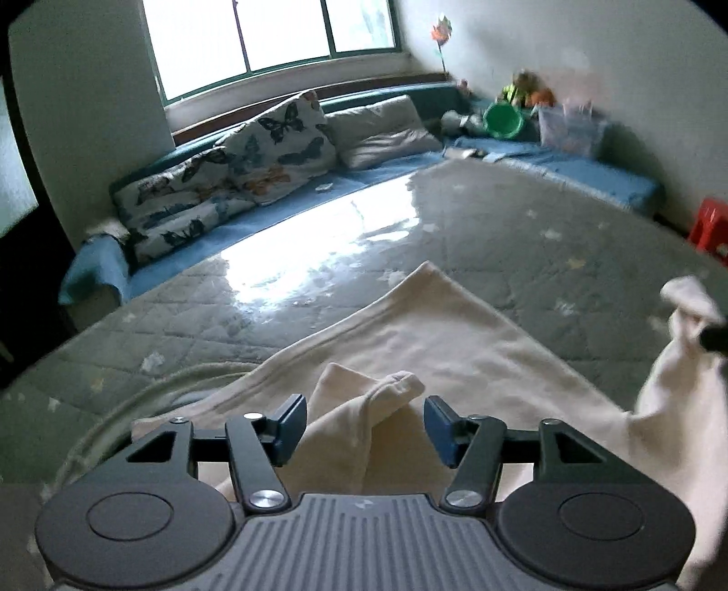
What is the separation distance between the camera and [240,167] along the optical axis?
142.5 cm

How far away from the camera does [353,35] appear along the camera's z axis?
2081 mm

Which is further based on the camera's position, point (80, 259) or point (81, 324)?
point (80, 259)

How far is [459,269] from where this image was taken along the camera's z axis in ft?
1.000

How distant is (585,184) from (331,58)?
7.132 ft

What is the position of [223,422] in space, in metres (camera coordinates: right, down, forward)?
(-0.100, 0.072, 0.215)

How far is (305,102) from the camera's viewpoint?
58.11 inches

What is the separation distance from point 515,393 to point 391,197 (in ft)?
1.118

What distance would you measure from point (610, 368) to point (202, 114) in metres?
2.521

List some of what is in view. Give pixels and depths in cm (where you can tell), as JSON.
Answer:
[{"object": "cream garment", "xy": [436, 336], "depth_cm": 24.2}, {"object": "blue sheet", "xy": [568, 162], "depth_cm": 137.1}, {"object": "plain pillow", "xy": [387, 127], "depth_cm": 169.6}, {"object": "green bucket", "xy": [503, 118], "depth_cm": 167.6}, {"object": "grey quilted mattress", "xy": [523, 237], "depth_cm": 33.2}, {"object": "window", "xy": [272, 36]}]

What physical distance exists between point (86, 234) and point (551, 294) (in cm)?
173.0

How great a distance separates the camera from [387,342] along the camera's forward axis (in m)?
0.246

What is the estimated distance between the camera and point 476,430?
0.332ft

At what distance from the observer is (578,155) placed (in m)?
1.417

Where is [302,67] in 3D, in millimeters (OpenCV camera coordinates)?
(-473, -1881, 1970)

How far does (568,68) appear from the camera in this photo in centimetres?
130.2

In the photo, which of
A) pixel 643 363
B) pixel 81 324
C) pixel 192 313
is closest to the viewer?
pixel 643 363

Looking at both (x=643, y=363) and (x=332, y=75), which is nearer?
(x=643, y=363)
